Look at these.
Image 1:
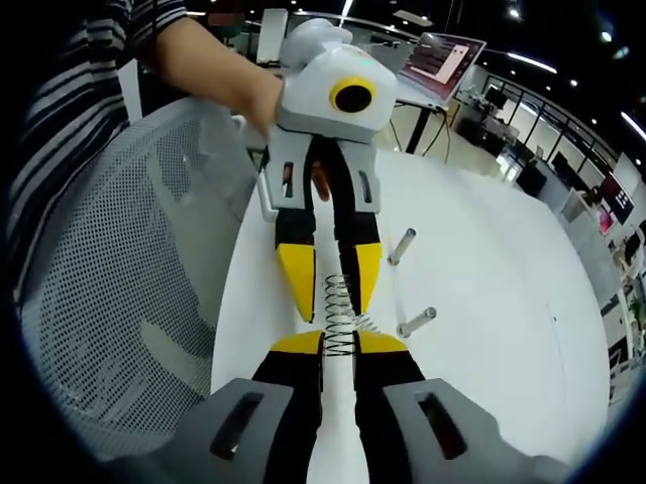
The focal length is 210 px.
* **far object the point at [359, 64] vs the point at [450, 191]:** the point at [450, 191]
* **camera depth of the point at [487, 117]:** 313.0 centimeters
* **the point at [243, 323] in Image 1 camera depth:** 19.1 centimeters
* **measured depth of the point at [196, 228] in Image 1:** 22.8 centimeters
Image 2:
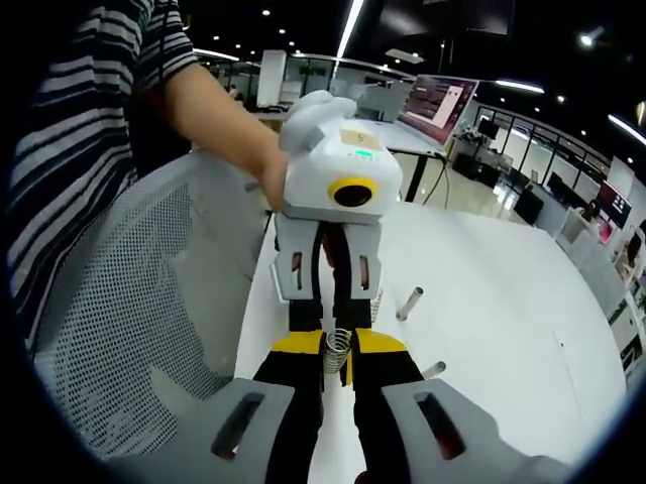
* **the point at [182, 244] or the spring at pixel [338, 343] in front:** the spring at pixel [338, 343]
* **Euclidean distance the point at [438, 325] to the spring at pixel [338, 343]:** 21.4 centimeters
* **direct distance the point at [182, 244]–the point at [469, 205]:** 336.1 centimeters
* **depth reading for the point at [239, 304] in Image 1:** 20.2 centimeters
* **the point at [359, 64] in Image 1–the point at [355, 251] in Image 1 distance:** 11.8 centimeters
